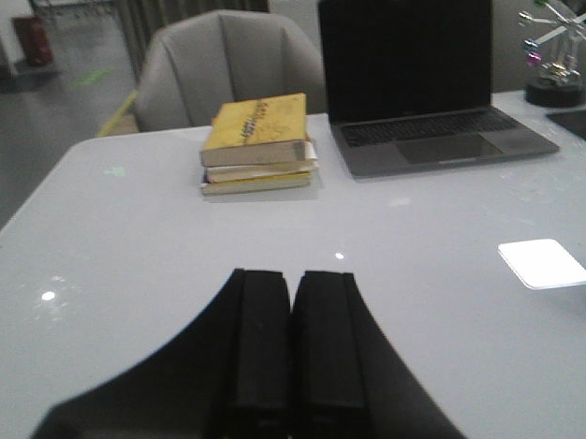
further back: the point at (426, 55) or the point at (179, 296):
the point at (426, 55)
depth order the point at (364, 72) vs the point at (281, 254) - farther:
the point at (364, 72)
depth of the point at (573, 379):
34.6 centimetres
the point at (355, 25) camera depth:
76.6 centimetres
the point at (536, 350) camera depth:
37.1 centimetres
